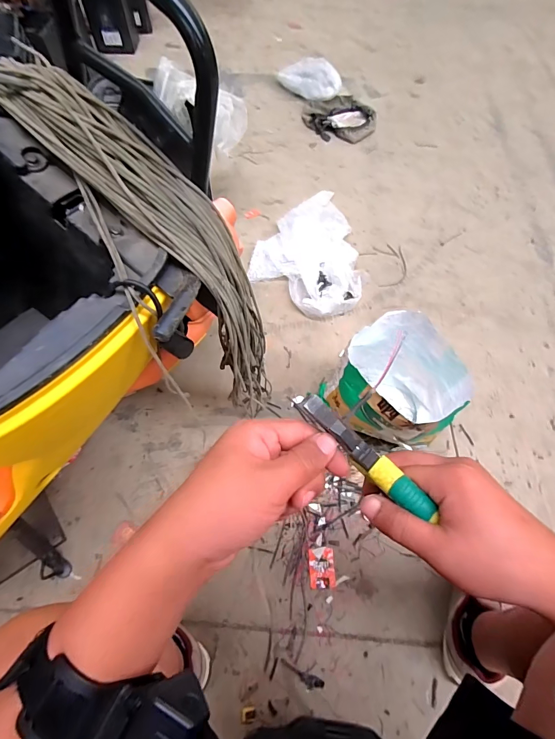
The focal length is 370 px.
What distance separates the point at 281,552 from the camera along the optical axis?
746 millimetres

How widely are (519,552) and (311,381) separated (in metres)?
0.73

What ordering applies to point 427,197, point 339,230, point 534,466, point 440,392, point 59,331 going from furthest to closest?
point 427,197, point 339,230, point 534,466, point 440,392, point 59,331

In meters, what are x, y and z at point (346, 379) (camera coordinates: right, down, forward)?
(0.132, 0.019, 0.704)

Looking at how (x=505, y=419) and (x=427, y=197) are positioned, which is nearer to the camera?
(x=505, y=419)

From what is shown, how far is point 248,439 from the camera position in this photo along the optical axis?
23.7 cm

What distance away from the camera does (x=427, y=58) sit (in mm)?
1885

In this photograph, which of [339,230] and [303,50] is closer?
[339,230]

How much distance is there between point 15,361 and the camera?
33.3 centimetres

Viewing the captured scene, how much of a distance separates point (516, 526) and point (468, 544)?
0.03 m

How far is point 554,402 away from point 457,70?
183.5 cm

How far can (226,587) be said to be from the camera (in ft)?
2.33

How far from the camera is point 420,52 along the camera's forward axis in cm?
190.0

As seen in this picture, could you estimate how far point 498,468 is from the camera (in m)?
0.84

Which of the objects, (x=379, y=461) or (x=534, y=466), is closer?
(x=379, y=461)

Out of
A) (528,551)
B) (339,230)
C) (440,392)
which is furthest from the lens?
(339,230)

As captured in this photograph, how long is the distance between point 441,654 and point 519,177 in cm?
155.3

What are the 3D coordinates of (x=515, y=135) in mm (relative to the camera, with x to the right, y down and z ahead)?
(976, -959, 1503)

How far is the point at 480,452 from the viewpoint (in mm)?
853

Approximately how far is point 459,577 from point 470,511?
0.04 metres

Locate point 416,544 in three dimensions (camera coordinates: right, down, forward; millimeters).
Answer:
(91, 114, 239)

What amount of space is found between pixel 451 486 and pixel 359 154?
153.1cm

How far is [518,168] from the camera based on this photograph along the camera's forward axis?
1.40 metres
